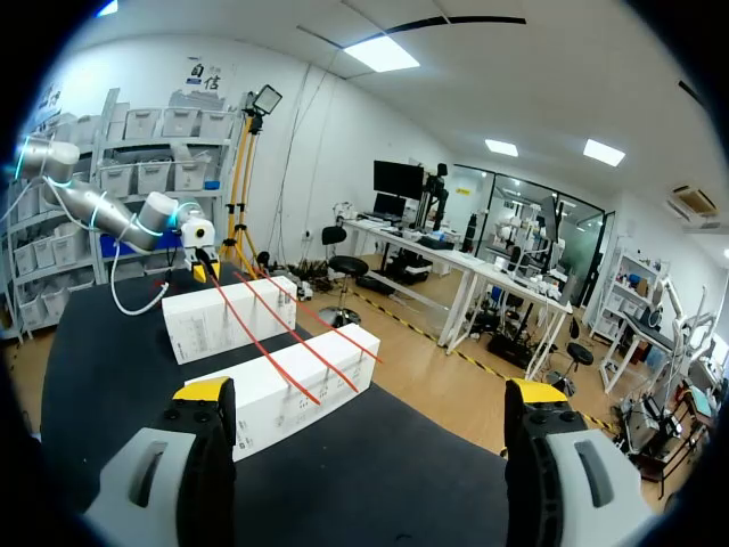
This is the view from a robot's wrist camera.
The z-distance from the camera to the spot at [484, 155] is 446 cm.
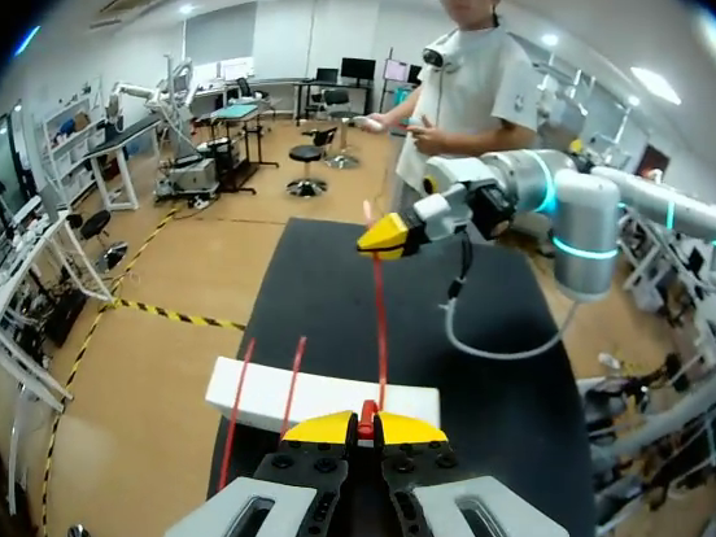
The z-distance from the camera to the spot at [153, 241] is 173 cm.
